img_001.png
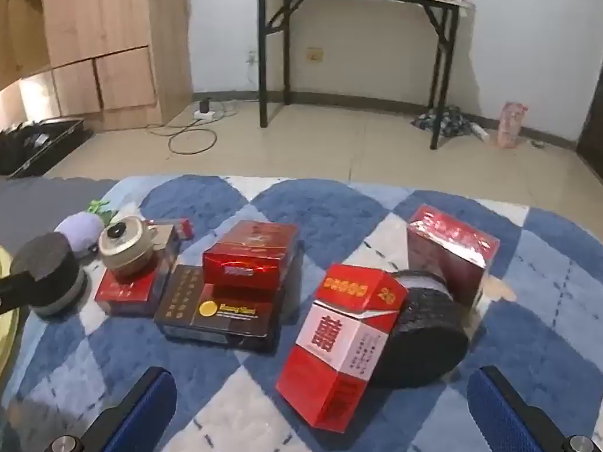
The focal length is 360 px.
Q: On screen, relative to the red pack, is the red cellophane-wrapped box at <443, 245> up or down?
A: up
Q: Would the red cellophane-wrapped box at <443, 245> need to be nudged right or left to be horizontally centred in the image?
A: left
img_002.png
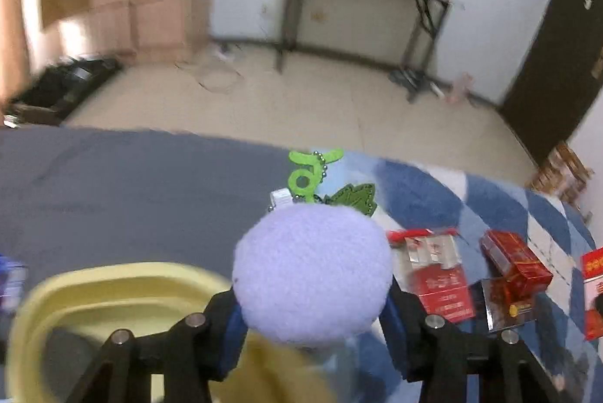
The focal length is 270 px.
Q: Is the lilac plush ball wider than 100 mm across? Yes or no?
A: no
